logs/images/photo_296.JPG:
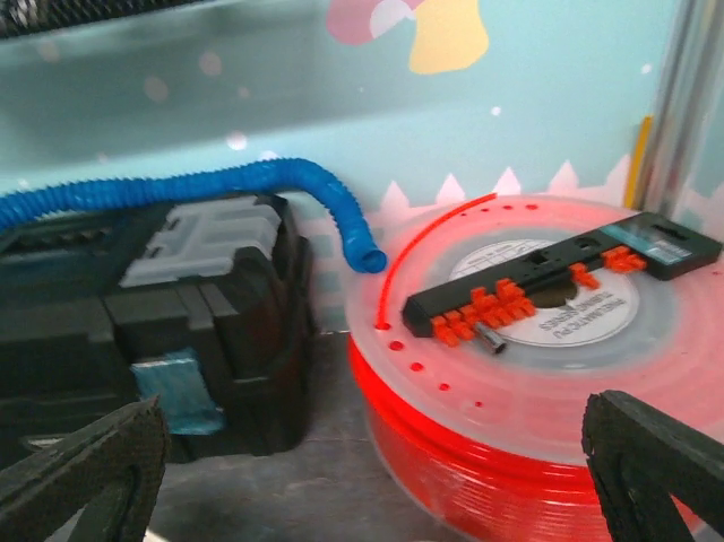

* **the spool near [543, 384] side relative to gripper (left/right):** Right.
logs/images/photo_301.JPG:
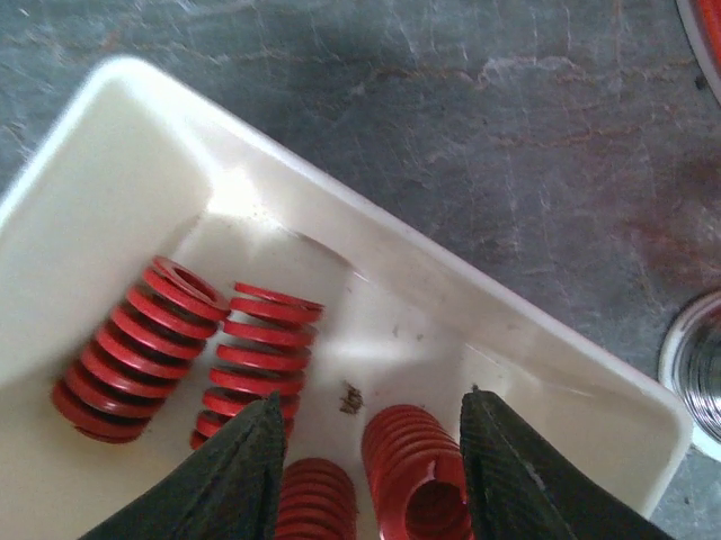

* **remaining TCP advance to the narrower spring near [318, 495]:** 2.1 cm.
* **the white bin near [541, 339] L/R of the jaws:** Right.
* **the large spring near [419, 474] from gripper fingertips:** 2.5 cm.
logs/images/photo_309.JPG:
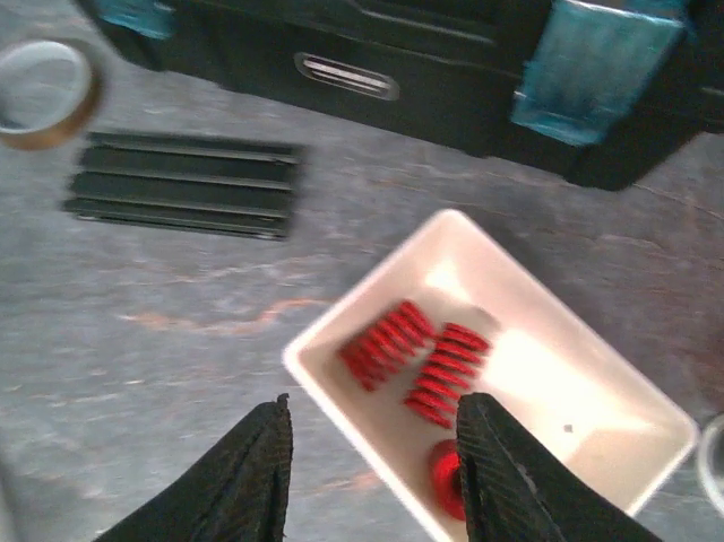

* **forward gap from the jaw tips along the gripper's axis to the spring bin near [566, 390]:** 12.6 cm.
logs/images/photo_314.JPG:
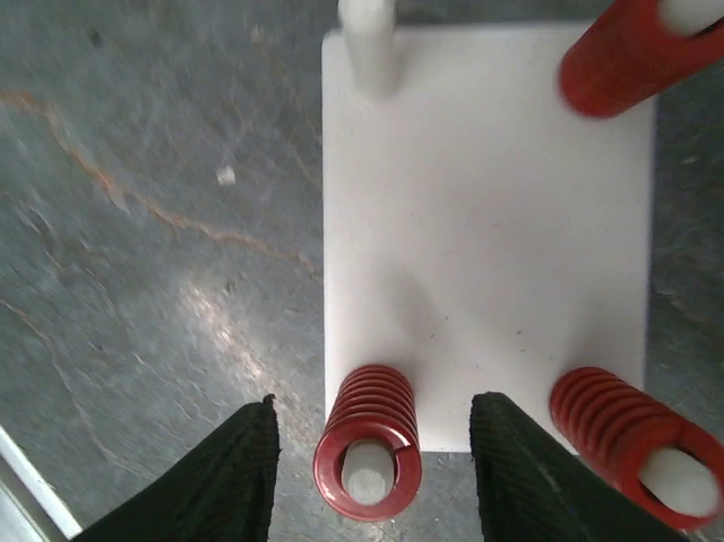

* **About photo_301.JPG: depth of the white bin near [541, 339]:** 10.2 cm.
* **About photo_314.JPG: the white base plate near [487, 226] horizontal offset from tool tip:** Right 4.8 cm.
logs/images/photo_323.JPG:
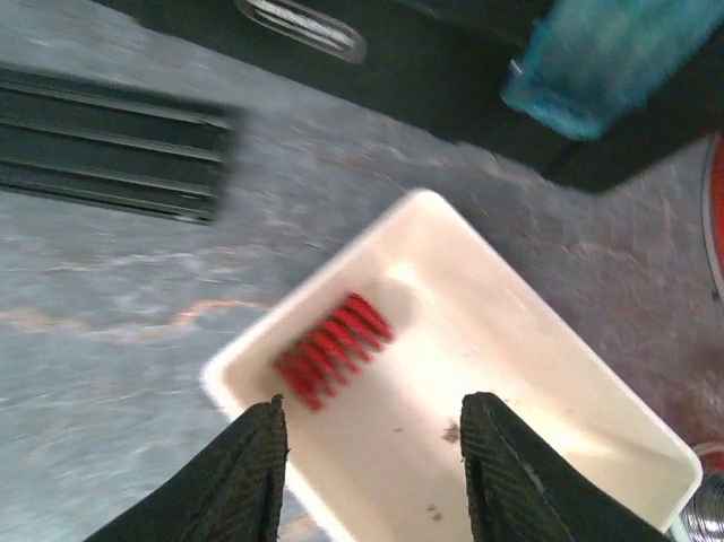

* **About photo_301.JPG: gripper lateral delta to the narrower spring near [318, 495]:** Left 1.1 cm.
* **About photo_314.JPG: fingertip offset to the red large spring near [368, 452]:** Right 0.4 cm; down 2.4 cm; forward 1.7 cm.
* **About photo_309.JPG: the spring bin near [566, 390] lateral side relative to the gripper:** Right.
